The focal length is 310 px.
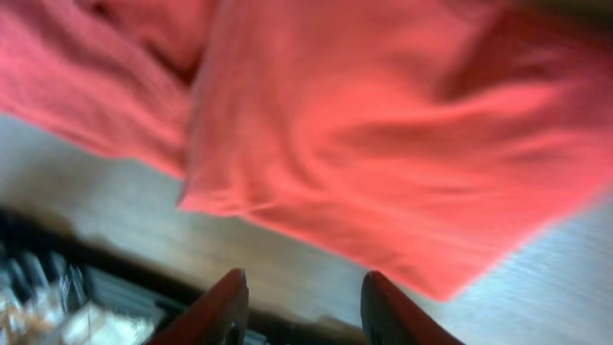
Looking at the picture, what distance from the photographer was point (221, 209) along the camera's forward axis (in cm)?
25.0

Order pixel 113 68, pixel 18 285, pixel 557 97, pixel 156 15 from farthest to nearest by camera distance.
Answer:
pixel 18 285 → pixel 113 68 → pixel 156 15 → pixel 557 97

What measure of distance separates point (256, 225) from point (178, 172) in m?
0.073

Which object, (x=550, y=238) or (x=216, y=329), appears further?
(x=550, y=238)

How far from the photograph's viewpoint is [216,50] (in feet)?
0.586

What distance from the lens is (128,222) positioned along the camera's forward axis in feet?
0.951

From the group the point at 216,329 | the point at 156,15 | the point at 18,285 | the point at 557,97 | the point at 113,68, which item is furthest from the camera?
the point at 18,285

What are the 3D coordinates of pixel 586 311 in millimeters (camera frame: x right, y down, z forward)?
(201, 100, 219)

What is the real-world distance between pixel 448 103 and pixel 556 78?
0.048 meters

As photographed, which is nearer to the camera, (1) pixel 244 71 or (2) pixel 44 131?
(1) pixel 244 71

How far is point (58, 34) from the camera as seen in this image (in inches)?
7.80

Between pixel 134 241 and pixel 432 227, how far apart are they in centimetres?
27.3

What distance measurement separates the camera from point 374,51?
15.9 cm

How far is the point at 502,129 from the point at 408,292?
0.493ft

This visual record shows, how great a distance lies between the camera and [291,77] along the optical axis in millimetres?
177

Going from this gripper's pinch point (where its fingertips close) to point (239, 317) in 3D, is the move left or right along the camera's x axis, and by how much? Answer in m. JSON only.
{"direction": "left", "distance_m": 0.018}

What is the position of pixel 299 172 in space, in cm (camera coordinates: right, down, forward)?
(-0.3, 0.1, 21.1)

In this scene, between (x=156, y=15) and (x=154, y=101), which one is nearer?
(x=156, y=15)

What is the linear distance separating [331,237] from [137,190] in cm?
16.8

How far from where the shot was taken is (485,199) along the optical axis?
0.190 metres

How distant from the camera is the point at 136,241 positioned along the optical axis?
0.997ft

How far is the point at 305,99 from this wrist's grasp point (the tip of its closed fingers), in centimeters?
11.6

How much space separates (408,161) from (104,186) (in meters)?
0.251

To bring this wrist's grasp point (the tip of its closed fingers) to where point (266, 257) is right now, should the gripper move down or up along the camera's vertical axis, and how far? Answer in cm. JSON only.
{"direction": "down", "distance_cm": 4.0}

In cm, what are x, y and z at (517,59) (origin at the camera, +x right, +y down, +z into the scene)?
(10.2, -5.3, 14.6)

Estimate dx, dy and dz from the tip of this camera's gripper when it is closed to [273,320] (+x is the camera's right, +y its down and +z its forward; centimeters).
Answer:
(-3.1, 12.1, 22.9)

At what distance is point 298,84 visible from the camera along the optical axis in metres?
0.178
